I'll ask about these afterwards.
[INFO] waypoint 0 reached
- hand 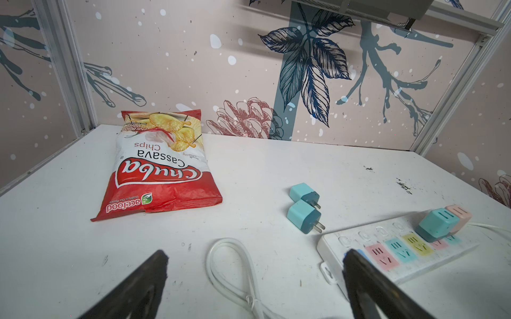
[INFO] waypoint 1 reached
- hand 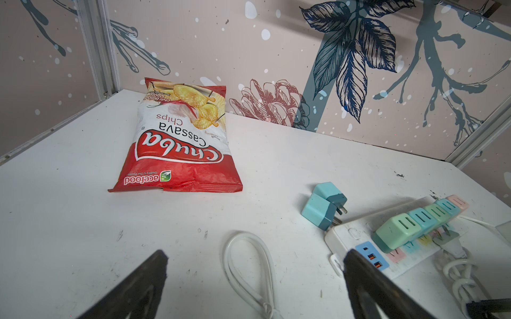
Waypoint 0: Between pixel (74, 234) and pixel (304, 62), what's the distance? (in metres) 0.632 m
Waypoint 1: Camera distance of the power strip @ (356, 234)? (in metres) 0.260 m
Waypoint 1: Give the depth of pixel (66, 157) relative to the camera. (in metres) 0.276 m
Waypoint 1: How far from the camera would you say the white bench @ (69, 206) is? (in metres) 0.223 m
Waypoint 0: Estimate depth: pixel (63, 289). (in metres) 0.193 m
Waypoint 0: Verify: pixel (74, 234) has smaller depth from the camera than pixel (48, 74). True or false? True
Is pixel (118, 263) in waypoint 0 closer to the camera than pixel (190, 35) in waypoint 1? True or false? True
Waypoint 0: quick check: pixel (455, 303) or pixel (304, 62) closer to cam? Pixel (455, 303)
